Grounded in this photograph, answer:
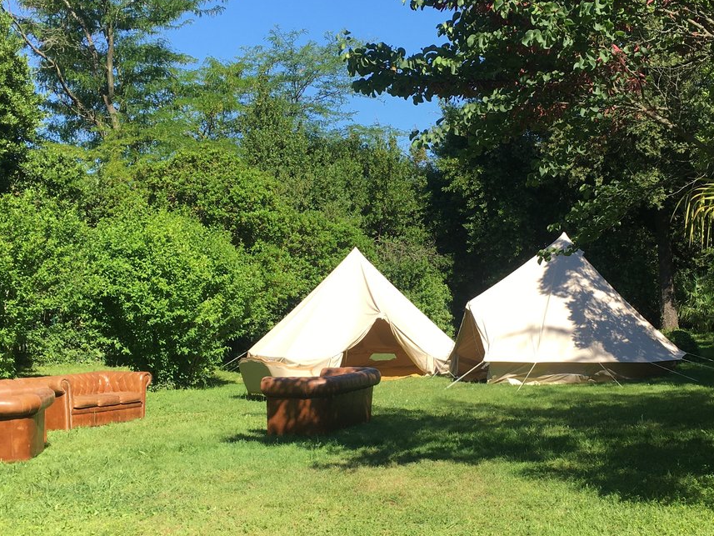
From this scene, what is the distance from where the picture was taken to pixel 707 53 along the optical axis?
734cm

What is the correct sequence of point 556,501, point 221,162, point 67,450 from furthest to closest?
point 221,162 → point 67,450 → point 556,501

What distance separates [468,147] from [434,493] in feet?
10.6

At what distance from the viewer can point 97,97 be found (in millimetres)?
30604

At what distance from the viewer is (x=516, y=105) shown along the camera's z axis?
7.15 metres

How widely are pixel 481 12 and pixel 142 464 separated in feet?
17.3

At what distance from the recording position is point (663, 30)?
23.4ft

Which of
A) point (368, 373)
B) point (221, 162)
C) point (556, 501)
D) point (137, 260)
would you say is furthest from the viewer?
point (221, 162)

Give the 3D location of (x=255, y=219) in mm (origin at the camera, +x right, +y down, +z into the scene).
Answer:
(-2616, -1229, 22572)

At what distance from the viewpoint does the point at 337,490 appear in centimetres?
710

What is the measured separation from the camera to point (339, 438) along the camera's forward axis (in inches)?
388

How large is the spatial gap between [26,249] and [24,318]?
1117 millimetres

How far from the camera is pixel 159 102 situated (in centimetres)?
3126

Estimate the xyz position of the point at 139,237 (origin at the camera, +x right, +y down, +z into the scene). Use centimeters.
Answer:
(-386, -53, 1563)

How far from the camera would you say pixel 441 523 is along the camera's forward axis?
5.91m

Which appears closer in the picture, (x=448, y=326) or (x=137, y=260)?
(x=137, y=260)

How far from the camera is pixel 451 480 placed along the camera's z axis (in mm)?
7410

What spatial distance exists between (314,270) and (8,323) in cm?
994

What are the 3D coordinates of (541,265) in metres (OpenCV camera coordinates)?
(3.76, -0.05, 17.18)

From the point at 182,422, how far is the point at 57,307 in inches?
194

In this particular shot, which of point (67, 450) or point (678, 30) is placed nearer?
point (678, 30)

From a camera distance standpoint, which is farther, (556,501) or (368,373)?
(368,373)

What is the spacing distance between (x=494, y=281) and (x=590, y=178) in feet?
22.8
